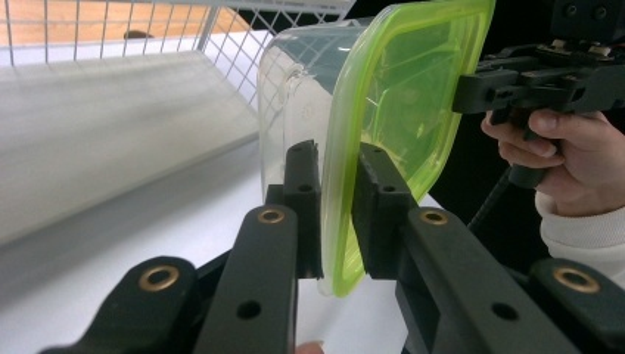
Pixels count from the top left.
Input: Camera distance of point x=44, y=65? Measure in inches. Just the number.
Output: 12
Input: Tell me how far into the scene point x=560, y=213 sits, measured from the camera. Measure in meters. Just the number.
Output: 0.30
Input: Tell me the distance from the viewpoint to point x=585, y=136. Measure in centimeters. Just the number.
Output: 22
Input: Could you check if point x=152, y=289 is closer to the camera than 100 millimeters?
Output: Yes.
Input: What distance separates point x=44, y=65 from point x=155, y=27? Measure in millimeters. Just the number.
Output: 168
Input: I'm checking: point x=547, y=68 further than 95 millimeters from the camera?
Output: Yes.
